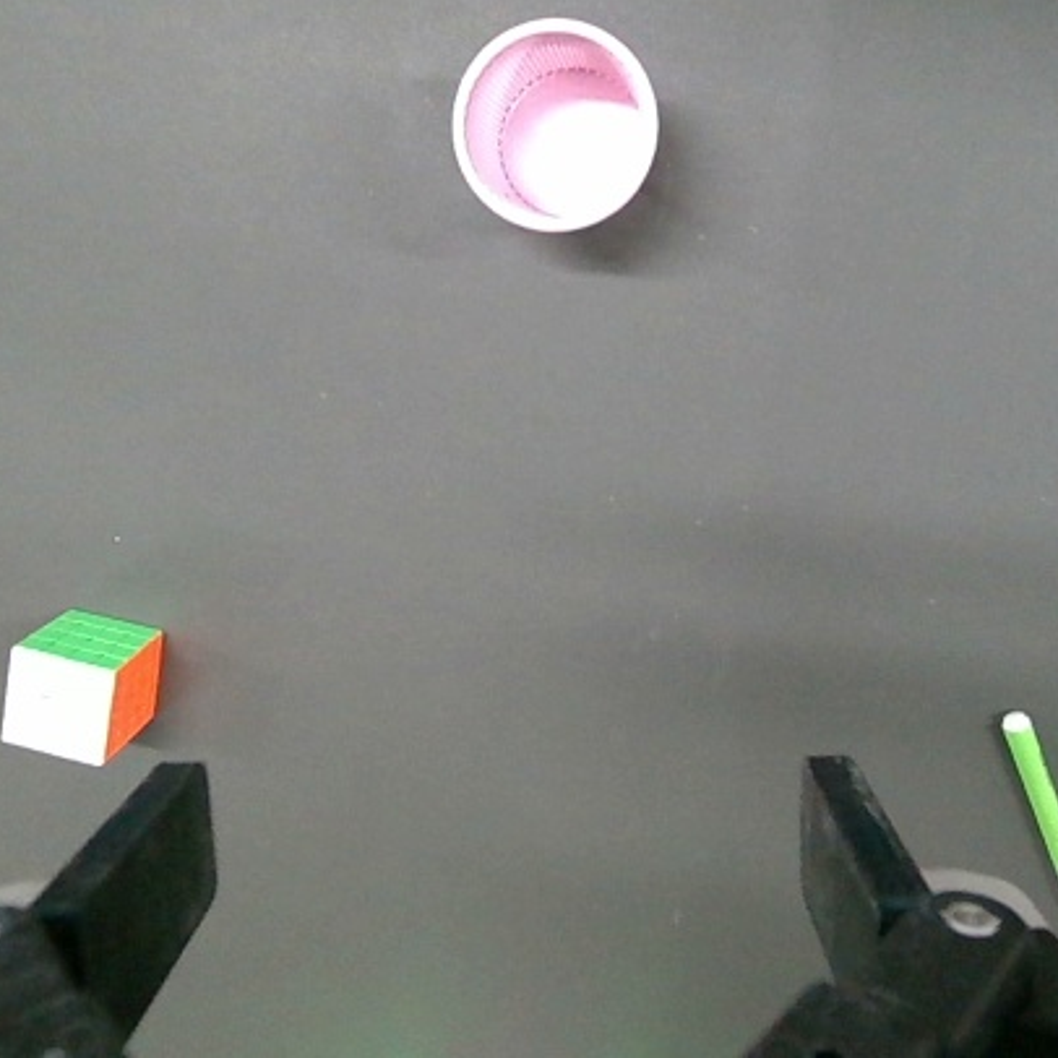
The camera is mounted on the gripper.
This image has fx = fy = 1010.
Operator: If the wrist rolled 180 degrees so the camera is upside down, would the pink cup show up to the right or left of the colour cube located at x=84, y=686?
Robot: left
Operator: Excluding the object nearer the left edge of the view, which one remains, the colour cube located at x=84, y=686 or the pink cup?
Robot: the pink cup
